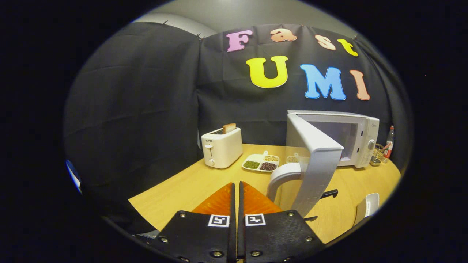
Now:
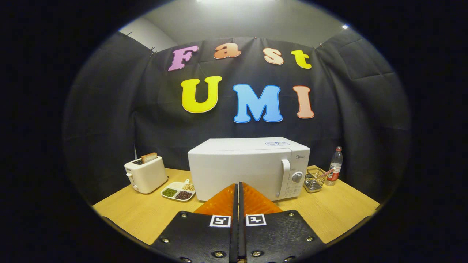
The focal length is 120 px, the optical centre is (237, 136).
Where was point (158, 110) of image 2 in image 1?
[226, 87]
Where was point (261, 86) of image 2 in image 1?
[324, 67]
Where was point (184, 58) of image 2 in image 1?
[242, 40]
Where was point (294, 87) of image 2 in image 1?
[350, 71]
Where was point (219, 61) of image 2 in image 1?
[278, 43]
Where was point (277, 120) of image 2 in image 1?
[341, 99]
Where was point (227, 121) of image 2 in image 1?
[297, 97]
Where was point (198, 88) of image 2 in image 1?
[266, 66]
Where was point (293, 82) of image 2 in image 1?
[348, 67]
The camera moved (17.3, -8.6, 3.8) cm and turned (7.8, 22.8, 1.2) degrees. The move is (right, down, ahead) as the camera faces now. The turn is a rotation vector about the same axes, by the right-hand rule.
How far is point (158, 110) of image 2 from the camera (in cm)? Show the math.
In image 1: (226, 87)
Lens distortion: too large to triangulate
Estimated depth ≈ 73.3 cm
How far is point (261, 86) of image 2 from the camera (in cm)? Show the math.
In image 1: (324, 67)
Lens distortion: too large to triangulate
Estimated depth ≈ 78.2 cm
